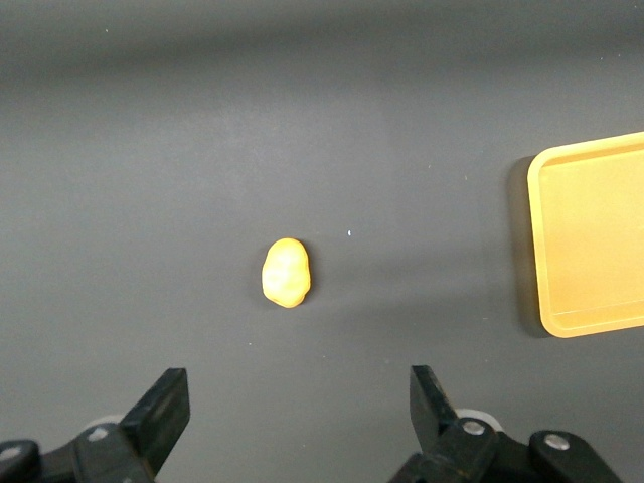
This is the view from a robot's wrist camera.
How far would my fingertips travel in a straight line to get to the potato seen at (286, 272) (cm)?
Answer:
35.0 centimetres.
